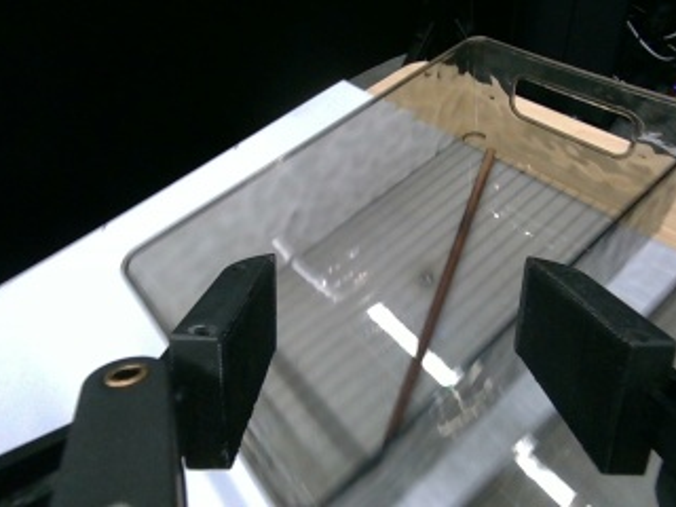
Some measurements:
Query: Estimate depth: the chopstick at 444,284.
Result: ~0.268m.
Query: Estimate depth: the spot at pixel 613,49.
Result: ~1.045m.
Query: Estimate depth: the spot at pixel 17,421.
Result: ~0.270m.
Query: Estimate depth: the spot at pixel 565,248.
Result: ~0.269m.
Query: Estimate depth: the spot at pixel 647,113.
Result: ~0.235m.
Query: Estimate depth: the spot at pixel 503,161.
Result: ~0.324m.
